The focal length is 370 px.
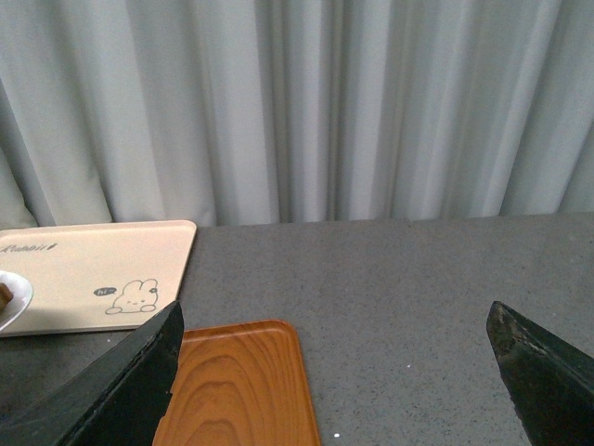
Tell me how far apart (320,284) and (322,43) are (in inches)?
14.74

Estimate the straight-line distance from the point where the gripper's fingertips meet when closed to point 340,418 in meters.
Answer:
0.322

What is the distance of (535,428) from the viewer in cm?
8.3

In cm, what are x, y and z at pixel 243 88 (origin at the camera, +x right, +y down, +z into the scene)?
(-8.7, -22.3, 59.5)

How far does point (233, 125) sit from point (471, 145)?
443 mm

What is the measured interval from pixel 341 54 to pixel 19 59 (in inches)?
18.96

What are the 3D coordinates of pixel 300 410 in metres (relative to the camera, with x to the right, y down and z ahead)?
(0.003, 0.186, 0.375)

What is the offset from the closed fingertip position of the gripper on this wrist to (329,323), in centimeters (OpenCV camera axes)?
(3.3, 10.4, 38.4)

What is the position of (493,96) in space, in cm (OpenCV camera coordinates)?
(34.6, -23.1, 64.7)

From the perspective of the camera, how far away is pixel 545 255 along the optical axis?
2.020 ft

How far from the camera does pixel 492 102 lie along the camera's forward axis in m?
0.653

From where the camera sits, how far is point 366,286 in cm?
55.0

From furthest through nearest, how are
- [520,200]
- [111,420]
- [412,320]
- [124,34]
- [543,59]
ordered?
1. [520,200]
2. [543,59]
3. [124,34]
4. [412,320]
5. [111,420]

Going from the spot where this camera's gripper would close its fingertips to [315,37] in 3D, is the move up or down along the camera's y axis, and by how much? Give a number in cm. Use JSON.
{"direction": "up", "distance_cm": 31.7}

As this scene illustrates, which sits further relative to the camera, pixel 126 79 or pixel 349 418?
pixel 126 79

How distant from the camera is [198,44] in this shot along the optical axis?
57.0cm

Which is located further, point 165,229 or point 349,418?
point 165,229

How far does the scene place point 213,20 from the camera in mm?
546

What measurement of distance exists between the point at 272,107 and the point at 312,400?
1.499 feet

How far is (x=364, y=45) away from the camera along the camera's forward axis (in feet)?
1.940

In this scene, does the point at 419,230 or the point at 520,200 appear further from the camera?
the point at 520,200

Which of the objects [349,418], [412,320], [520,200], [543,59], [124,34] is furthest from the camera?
[520,200]

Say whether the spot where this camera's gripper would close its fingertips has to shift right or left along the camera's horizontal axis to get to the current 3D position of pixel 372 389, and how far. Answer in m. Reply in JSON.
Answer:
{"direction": "right", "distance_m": 0.074}

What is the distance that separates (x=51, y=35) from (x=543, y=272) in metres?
0.824

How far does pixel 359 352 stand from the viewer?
17.45 inches

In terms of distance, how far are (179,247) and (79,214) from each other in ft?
0.675

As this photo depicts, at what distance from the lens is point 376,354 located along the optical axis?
44.2 centimetres
